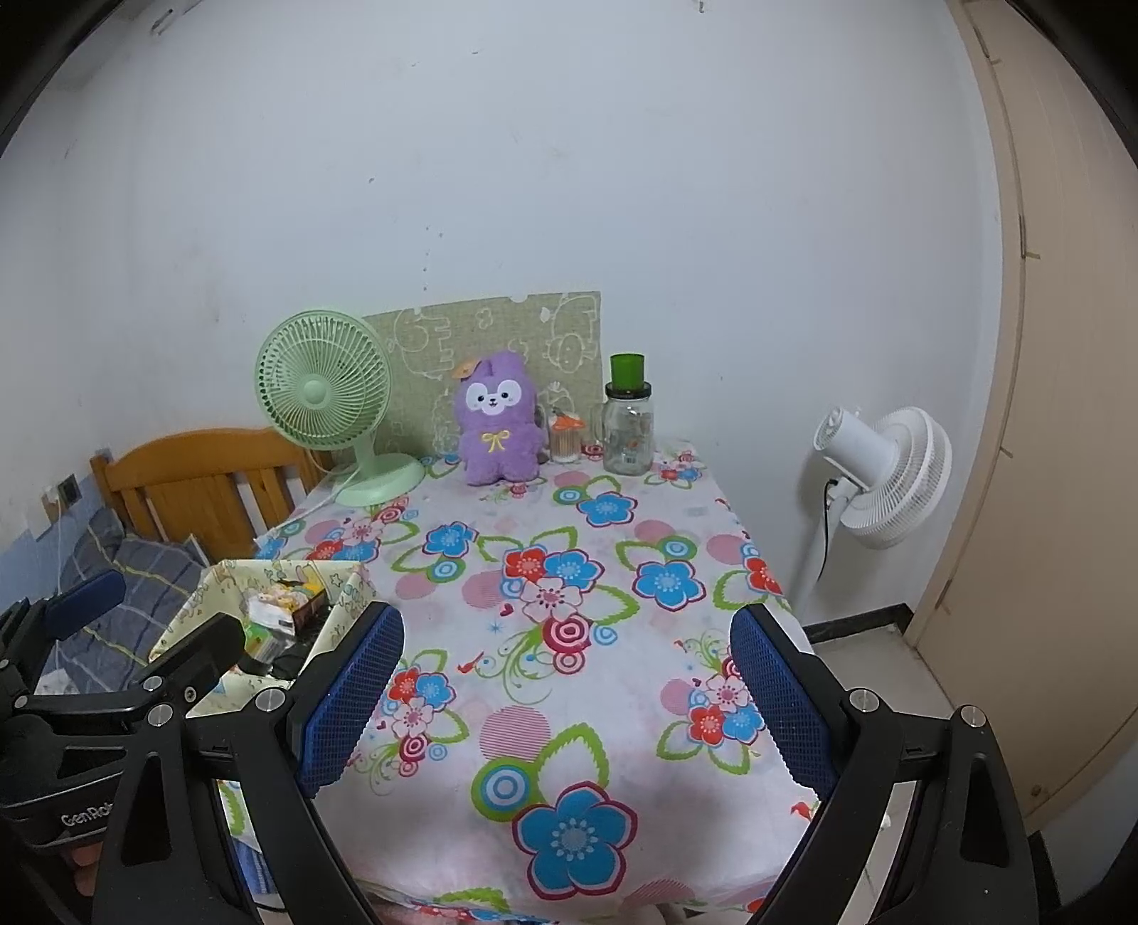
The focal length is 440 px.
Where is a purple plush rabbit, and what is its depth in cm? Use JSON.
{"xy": [496, 424], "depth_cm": 68.0}
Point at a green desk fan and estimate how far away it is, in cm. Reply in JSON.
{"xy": [324, 395], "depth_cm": 53.2}
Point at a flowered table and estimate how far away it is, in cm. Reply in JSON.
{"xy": [570, 641], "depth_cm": 40.3}
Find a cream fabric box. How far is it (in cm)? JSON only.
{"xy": [214, 591], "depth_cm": 34.4}
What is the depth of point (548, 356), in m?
0.753
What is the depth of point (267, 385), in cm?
52.3
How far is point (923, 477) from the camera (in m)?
0.551
